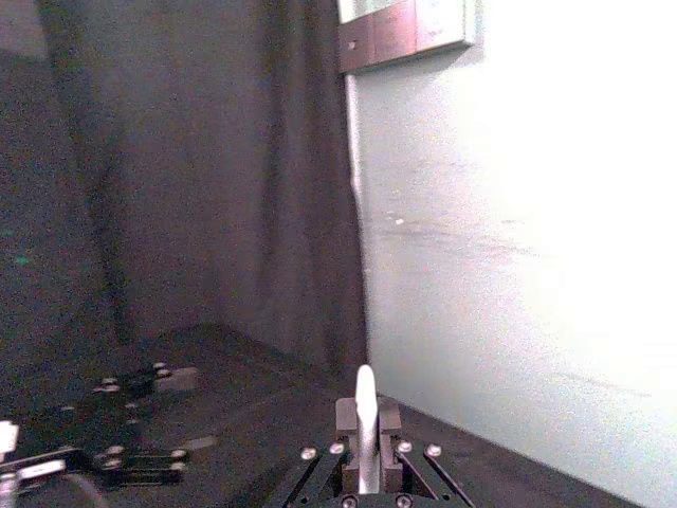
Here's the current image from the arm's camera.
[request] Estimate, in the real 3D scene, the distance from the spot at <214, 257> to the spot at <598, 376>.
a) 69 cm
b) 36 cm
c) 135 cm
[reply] a
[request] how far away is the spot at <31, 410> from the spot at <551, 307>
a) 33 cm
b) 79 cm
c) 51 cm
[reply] b
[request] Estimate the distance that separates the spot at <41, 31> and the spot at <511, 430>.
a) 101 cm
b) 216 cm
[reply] a
